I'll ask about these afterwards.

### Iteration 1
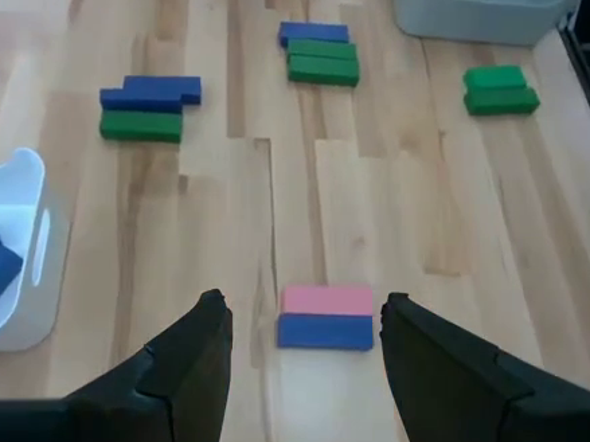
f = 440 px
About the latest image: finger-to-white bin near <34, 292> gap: 25.4 centimetres

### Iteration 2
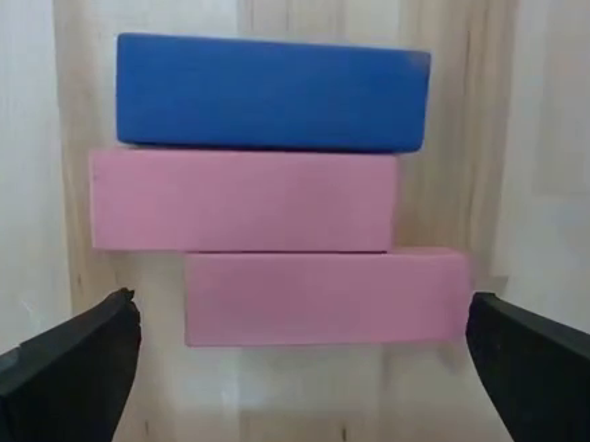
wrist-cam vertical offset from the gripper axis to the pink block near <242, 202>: up: 2.7 centimetres
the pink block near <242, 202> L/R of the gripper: left
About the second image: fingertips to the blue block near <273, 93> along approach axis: 1.2 centimetres
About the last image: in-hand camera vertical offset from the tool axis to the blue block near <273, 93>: up: 5.2 centimetres
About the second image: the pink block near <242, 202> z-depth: 10.5 centimetres
